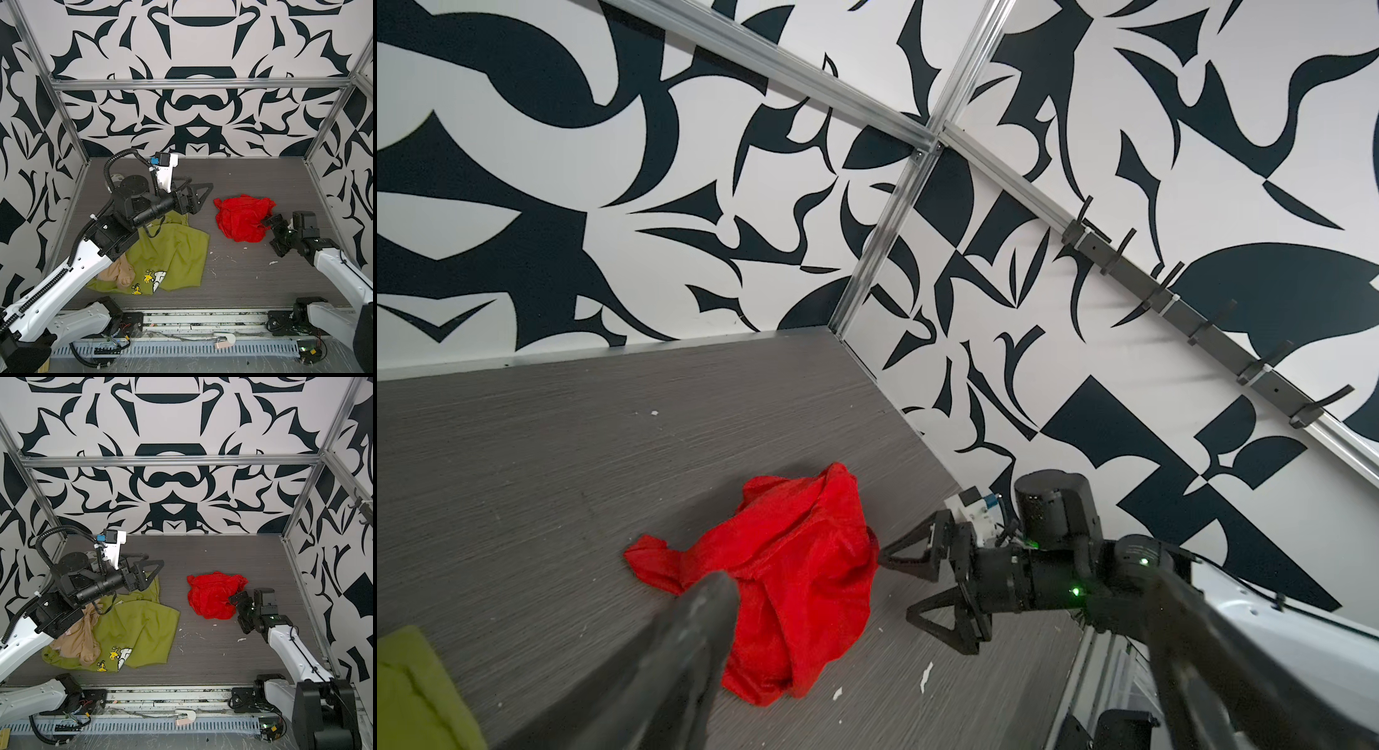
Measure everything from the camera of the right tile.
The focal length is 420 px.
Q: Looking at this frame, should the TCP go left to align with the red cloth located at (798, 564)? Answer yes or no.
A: Yes
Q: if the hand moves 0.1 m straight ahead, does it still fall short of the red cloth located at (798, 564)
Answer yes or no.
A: Yes
